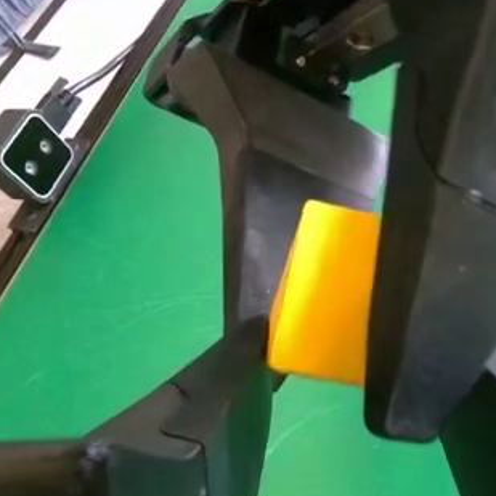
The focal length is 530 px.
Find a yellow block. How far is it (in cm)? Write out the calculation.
Location: (321, 300)
Endpoints: (314, 377), (332, 206)
Size in pixels = sqrt((332 - 314)^2 + (377 - 206)^2) = 172 px
True size: about 3.0 cm
Distance = focal length * true size / size in pixels = 530 * 3.0 / 172 = 9.2 cm
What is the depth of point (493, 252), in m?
0.07
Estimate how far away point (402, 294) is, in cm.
7.6
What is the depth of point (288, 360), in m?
0.09
